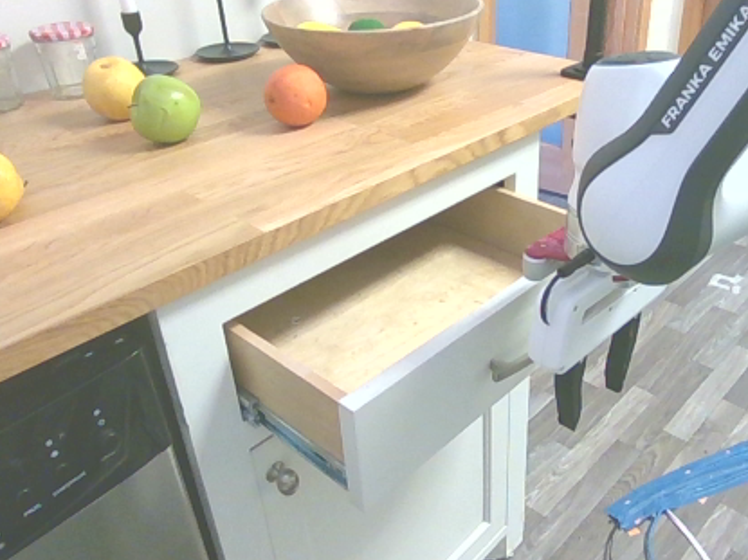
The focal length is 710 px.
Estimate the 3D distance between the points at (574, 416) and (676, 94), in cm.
34.9
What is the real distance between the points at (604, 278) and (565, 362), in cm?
7.9
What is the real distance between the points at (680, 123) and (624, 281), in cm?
22.0
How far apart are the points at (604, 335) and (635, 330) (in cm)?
8.1
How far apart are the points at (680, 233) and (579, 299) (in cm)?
15.8
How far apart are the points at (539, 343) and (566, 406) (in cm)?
10.4
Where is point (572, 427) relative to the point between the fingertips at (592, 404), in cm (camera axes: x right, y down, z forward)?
-2.6, 1.3, -3.8
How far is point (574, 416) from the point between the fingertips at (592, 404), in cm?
5.5
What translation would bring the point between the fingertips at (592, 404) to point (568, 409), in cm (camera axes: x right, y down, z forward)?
-3.1, -0.6, -4.8
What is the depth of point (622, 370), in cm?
71.7
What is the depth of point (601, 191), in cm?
46.2
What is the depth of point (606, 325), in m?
0.632
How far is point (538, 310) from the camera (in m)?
0.584
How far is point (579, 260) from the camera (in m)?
0.588
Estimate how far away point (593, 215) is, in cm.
46.9
